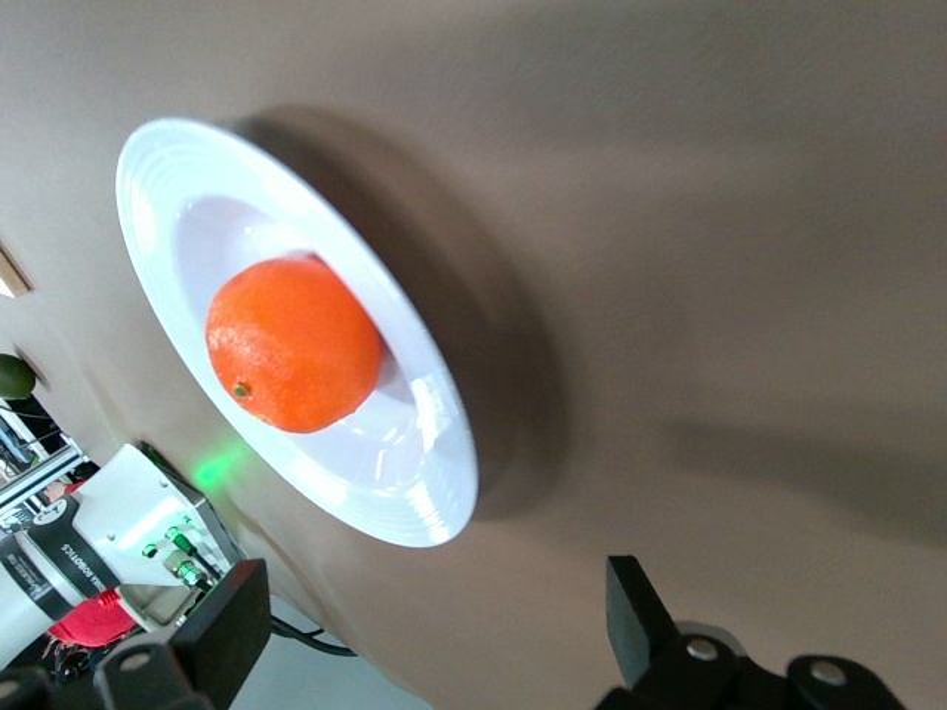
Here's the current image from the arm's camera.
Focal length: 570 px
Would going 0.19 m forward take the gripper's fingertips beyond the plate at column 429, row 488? yep
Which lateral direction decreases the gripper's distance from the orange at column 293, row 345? left
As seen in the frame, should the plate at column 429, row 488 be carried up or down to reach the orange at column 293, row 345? up
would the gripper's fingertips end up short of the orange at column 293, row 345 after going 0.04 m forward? yep
